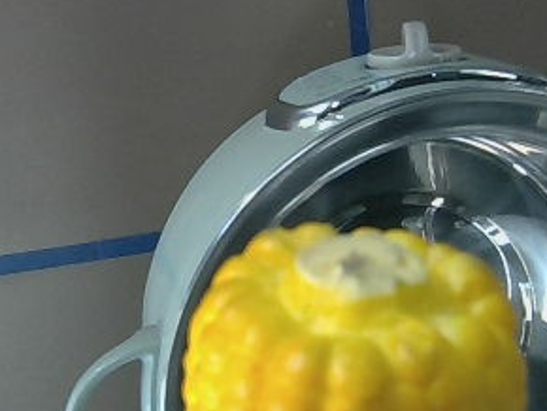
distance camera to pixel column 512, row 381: 117 mm
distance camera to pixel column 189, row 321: 312 mm
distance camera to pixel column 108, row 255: 440 mm
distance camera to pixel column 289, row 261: 123 mm
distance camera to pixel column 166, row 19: 425 mm
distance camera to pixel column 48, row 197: 431 mm
